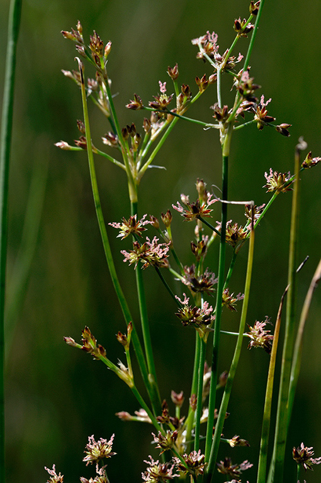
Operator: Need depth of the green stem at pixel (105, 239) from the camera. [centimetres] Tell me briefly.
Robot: From the lens, the green stem at pixel (105, 239) is about 13.6 cm away.
